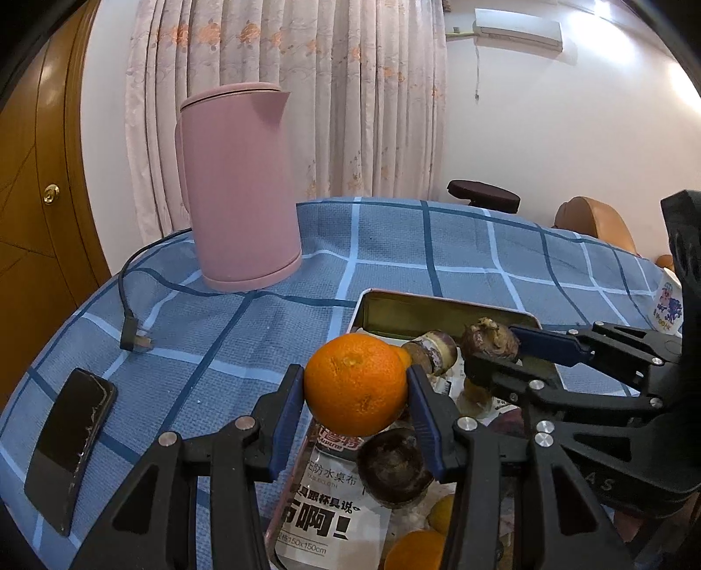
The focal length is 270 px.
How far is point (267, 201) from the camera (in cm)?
25.9
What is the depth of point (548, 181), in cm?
180.0
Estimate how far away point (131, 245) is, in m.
0.677
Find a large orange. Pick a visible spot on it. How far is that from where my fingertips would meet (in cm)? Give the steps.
Where the fingertips would meet: at (352, 372), depth ≈ 13.1 cm
Large orange: at (356, 375), depth ≈ 10.1 cm
Ahead = object depth - fingertip depth = 10.1 - 13.1 = -3.0 cm
Right of the fingertips ≈ 0.1 cm
Down from the fingertips ≈ -0.7 cm
Total distance = √(ahead² + right² + down²) = √((-3.0)² + 0.1² + (-0.7)²) = 3.1 cm
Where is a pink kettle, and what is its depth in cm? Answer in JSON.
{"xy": [235, 172], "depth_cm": 22.4}
